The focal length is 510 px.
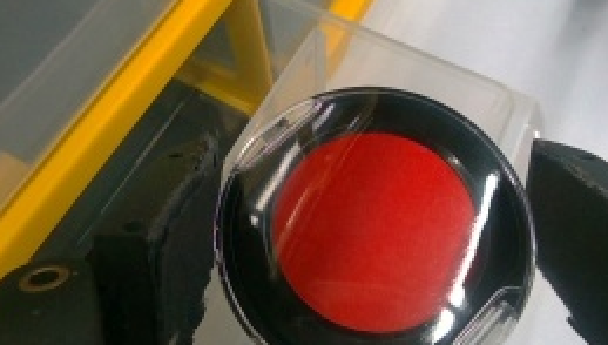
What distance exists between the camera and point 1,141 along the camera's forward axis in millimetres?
115

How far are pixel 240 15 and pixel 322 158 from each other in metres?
0.12

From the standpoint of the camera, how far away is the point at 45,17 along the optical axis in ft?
0.37

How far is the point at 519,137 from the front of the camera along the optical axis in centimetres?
14.8

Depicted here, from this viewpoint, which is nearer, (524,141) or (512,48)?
(524,141)

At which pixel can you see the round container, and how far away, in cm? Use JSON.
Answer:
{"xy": [376, 238], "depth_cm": 8.5}

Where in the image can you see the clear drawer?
(419, 83)

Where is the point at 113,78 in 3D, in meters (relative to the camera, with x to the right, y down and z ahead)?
(-0.051, -0.025, 0.138)

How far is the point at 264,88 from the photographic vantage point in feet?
0.73

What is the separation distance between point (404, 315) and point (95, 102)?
0.10 metres

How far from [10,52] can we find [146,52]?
0.132 ft

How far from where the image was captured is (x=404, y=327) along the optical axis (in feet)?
0.27

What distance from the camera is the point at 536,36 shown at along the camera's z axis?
29.1 cm

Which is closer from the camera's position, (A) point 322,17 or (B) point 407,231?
(B) point 407,231

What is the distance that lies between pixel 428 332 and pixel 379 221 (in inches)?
0.75

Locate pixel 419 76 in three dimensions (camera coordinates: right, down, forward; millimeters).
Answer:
(37, -31, 162)

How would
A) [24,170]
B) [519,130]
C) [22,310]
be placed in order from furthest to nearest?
[519,130] > [24,170] > [22,310]

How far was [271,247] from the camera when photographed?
0.284 feet

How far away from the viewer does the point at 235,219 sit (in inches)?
3.47
